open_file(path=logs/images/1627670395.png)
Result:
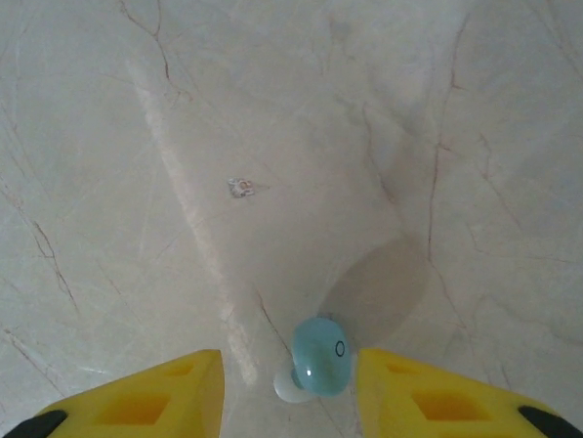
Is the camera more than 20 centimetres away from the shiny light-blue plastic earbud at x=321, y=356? no
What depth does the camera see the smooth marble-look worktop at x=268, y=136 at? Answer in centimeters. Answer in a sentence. The photo places the smooth marble-look worktop at x=268, y=136 at a depth of 11 centimetres.
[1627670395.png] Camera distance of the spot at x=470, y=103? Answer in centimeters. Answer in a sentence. From where the picture was taken, the spot at x=470, y=103 is about 10 centimetres away.
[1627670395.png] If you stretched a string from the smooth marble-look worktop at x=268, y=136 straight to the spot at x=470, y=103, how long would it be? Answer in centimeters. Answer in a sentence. The estimated distance from the spot at x=470, y=103 to the smooth marble-look worktop at x=268, y=136 is 5 centimetres.
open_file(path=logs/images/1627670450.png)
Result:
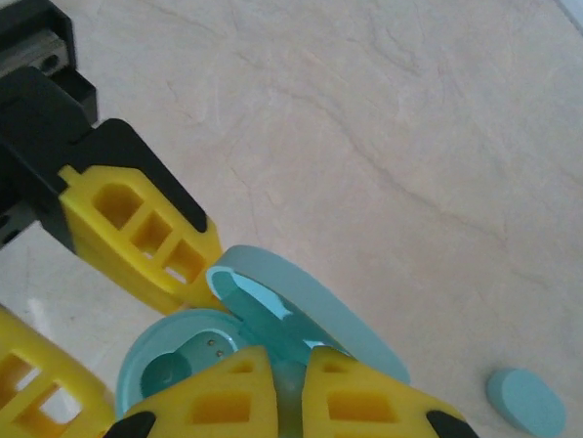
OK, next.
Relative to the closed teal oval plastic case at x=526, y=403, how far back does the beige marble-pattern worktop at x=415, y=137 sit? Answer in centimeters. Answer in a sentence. How much farther the beige marble-pattern worktop at x=415, y=137 is than the closed teal oval plastic case at x=526, y=403 from the camera: 9 centimetres.
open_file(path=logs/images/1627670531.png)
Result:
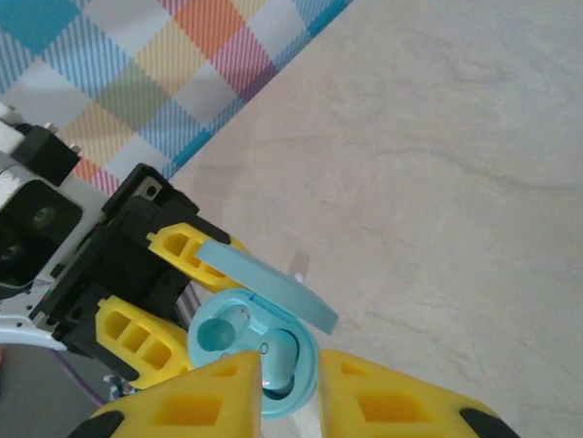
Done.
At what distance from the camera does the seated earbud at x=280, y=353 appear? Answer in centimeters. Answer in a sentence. Along the camera's viewing axis, the seated earbud at x=280, y=353 is 14 centimetres out.
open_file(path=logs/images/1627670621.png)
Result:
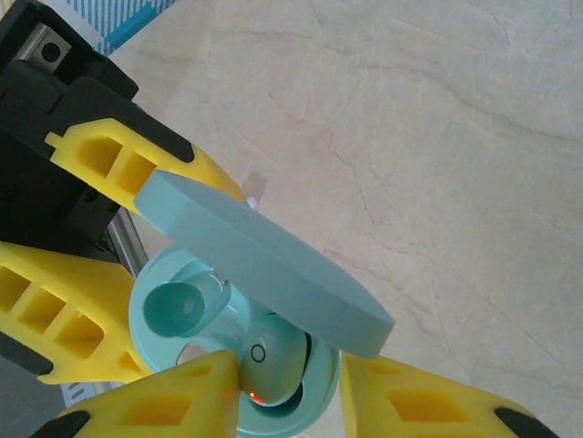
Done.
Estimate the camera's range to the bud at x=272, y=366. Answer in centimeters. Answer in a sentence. The distance between the lens and the bud at x=272, y=366 is 9 centimetres.
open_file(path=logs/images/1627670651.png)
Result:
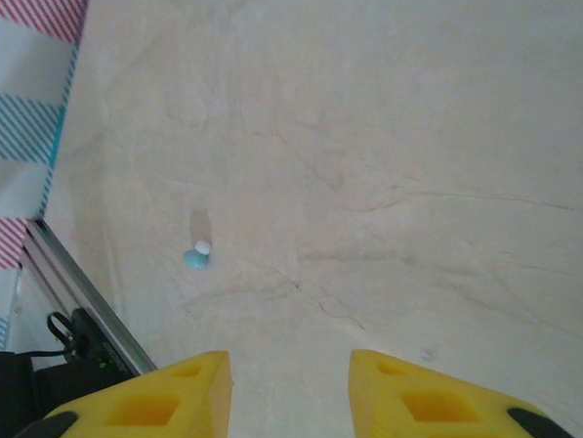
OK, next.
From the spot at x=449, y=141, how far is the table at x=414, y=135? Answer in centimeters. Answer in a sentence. The distance of the spot at x=449, y=141 from the table at x=414, y=135 is about 2 centimetres.
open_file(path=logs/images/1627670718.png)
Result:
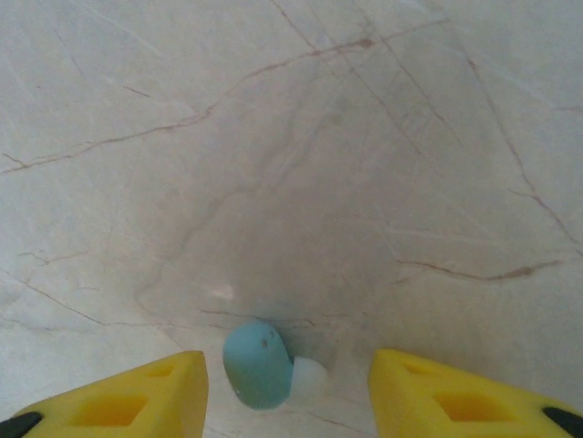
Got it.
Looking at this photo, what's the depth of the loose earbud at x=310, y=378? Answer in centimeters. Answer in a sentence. The distance from the camera to the loose earbud at x=310, y=378 is 9 centimetres.
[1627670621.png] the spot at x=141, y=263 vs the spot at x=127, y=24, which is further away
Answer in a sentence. When the spot at x=141, y=263 and the spot at x=127, y=24 are compared by camera distance, the farther is the spot at x=127, y=24.
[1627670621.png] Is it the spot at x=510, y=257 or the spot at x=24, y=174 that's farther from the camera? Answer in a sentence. Depth comparison of the spot at x=510, y=257 and the spot at x=24, y=174: the farther is the spot at x=510, y=257.
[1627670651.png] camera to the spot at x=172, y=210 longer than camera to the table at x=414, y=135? yes
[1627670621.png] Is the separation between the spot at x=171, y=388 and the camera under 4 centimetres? no
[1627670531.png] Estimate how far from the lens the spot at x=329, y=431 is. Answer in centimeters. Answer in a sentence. Seen from the camera, the spot at x=329, y=431 lies at a depth of 7 centimetres.
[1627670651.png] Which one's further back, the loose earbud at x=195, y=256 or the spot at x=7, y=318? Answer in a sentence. Between the spot at x=7, y=318 and the loose earbud at x=195, y=256, the one that lies farther from the camera is the spot at x=7, y=318.
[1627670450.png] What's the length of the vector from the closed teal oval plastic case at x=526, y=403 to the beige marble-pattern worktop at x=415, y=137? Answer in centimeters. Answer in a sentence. The straight-line distance between the closed teal oval plastic case at x=526, y=403 and the beige marble-pattern worktop at x=415, y=137 is 26 centimetres.
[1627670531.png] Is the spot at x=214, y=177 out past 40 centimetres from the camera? yes
